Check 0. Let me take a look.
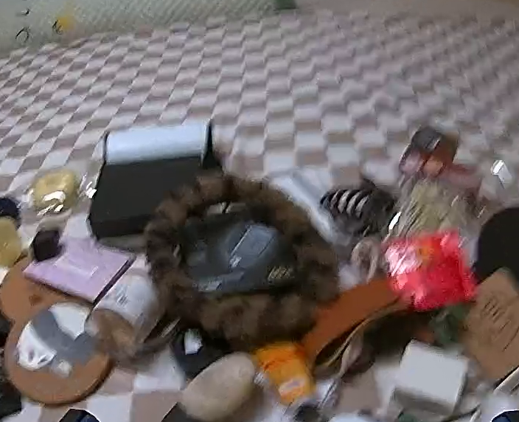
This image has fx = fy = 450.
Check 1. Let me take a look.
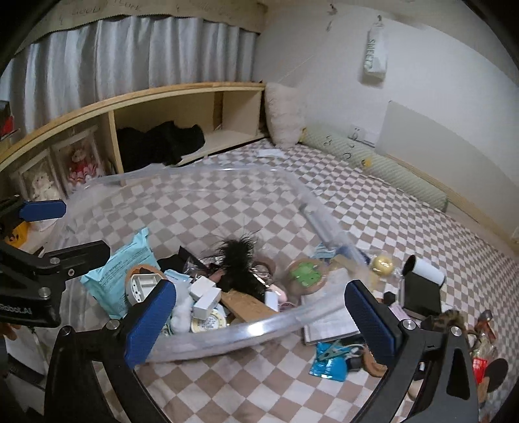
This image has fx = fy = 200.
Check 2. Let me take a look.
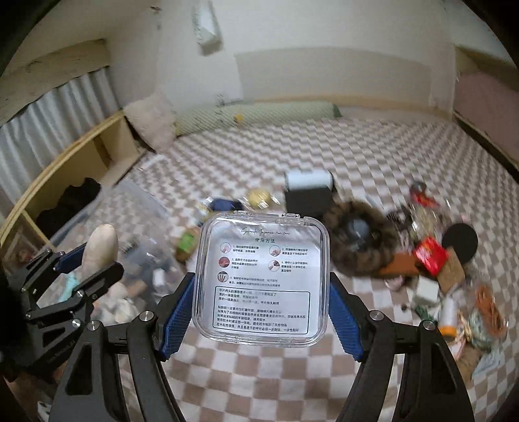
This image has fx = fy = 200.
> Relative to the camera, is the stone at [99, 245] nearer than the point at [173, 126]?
yes
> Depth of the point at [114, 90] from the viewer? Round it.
88 cm
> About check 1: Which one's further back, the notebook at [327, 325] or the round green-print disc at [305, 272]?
the round green-print disc
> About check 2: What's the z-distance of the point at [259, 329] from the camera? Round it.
10 cm
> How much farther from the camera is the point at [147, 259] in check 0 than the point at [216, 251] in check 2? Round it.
25 cm
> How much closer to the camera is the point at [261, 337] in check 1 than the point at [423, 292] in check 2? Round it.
12 cm
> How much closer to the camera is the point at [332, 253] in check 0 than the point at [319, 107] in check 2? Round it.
50 cm
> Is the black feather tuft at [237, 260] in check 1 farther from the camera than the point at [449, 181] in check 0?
no
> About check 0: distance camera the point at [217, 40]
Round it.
88 cm
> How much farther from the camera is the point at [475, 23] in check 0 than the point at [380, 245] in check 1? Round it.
44 cm
